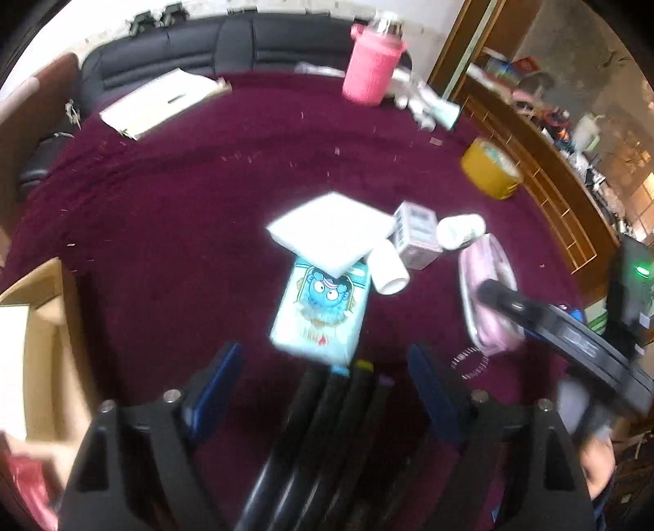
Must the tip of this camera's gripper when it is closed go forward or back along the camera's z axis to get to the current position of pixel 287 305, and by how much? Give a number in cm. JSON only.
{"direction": "forward", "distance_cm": 3.5}

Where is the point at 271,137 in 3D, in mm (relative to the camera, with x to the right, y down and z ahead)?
(-68, -169, 272)

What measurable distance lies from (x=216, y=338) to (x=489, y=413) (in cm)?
16.4

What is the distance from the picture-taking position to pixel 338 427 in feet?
0.453

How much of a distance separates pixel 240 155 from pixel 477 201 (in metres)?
0.329

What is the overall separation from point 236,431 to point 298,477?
2.00 inches

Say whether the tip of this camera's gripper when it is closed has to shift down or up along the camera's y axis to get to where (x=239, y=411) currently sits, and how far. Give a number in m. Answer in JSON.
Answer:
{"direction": "down", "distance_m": 0.055}

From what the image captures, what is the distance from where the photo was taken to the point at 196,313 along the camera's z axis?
164 millimetres

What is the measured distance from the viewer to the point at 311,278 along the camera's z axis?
0.177 meters

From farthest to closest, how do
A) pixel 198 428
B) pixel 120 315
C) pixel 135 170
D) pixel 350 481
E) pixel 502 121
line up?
1. pixel 502 121
2. pixel 135 170
3. pixel 120 315
4. pixel 350 481
5. pixel 198 428

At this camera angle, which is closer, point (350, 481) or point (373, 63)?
point (350, 481)

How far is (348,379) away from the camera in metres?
0.155

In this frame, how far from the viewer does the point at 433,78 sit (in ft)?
3.741

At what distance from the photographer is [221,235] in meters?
0.197

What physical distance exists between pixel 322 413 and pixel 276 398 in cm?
3.3

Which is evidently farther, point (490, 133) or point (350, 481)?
point (490, 133)

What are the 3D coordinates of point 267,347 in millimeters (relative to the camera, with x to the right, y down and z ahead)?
(-40, 50, 166)

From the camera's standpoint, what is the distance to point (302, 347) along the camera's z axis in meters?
0.157

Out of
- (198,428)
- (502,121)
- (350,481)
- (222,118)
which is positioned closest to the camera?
(198,428)

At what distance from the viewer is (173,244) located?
0.183 m

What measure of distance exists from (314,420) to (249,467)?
5.8 cm

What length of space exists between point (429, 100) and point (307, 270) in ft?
1.468

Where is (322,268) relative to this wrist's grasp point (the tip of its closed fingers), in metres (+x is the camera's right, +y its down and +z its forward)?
(-0.003, -0.039, 0.044)

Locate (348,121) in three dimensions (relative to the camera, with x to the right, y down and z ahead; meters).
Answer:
(0.033, -0.232, 0.328)

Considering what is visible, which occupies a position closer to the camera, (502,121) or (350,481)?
(350,481)

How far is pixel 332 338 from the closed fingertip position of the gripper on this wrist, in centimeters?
3.4

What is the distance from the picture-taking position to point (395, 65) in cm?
31.3
